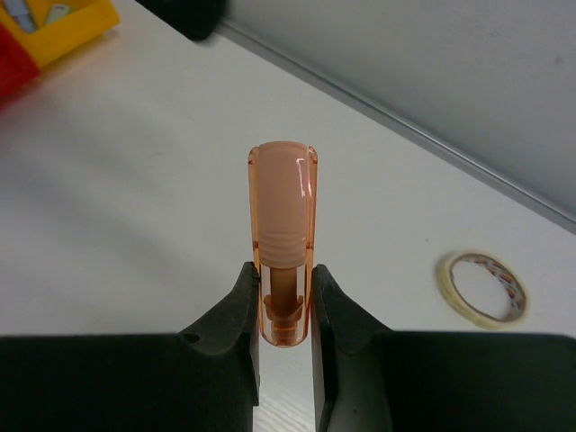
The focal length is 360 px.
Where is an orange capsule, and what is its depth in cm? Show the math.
Location: (283, 166)
Edge pixels: (283, 141), (283, 346)
Apparent size = 346 - 141 = 205 px
True size ≈ 8.2 cm
Distance = focal length * true size / apparent size = 360 * 8.2 / 205 = 14.4 cm
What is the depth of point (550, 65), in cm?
38.0
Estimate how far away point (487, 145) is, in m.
0.483
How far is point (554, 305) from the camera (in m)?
0.403
